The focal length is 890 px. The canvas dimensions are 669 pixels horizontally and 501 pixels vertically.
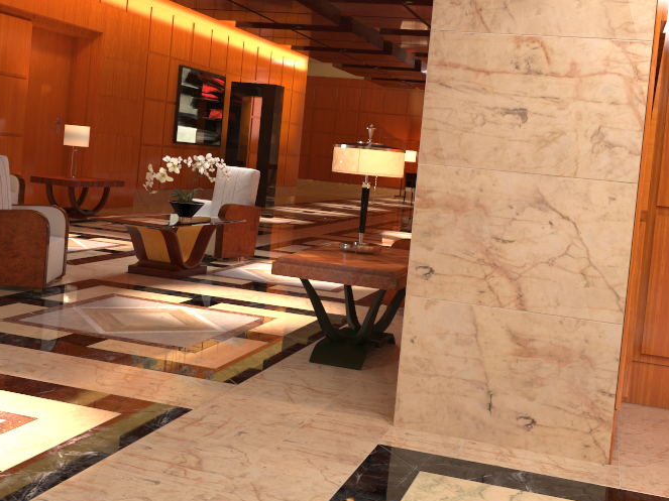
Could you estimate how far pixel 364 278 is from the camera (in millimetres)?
4858

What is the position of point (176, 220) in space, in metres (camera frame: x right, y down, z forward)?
(-1.41, -0.27, 7.96)

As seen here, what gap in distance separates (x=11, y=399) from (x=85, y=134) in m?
8.75

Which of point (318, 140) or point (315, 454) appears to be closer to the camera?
point (315, 454)

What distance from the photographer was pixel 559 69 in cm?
378

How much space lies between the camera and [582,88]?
376 cm

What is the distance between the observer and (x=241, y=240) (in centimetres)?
937

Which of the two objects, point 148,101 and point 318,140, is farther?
point 318,140

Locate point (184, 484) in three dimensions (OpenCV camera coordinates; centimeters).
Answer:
(-53, 82, 322)

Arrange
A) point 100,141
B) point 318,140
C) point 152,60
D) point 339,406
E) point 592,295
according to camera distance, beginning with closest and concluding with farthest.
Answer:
1. point 592,295
2. point 339,406
3. point 100,141
4. point 152,60
5. point 318,140

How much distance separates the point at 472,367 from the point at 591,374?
507mm

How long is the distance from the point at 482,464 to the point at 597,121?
4.94 ft

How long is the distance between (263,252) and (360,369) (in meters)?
5.33

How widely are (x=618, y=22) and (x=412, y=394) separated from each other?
6.08ft

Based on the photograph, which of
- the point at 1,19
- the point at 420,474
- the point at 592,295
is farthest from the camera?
the point at 1,19

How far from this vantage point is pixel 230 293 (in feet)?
23.9

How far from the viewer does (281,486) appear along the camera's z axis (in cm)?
328

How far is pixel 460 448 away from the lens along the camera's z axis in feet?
12.8

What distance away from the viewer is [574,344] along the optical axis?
3854mm

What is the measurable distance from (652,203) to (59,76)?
35.4 ft

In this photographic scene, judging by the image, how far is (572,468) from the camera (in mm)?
3770

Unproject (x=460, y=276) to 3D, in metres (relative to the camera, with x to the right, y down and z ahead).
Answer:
(0.56, 0.11, 3.98)

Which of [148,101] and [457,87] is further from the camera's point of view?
[148,101]
